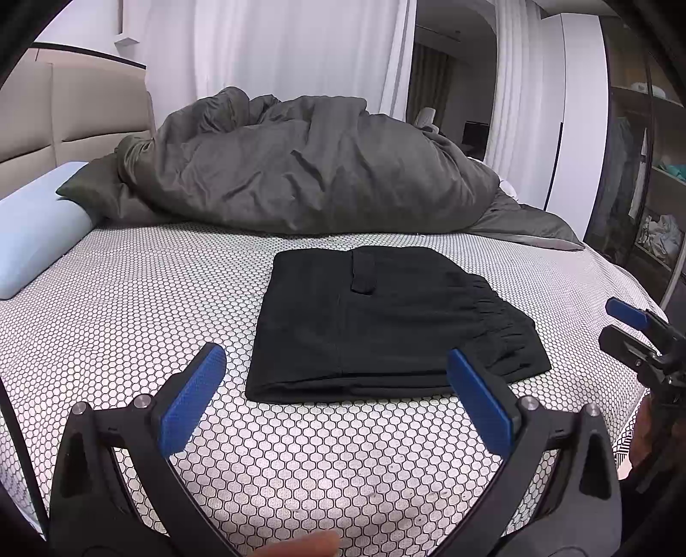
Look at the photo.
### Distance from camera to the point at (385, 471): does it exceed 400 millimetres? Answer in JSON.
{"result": false}

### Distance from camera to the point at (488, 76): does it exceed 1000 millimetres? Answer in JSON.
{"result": true}

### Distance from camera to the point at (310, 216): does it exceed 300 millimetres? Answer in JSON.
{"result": true}

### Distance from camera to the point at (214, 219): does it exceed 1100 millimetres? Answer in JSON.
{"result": false}

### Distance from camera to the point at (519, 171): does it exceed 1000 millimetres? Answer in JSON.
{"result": true}

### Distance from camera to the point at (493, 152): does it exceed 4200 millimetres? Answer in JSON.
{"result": false}

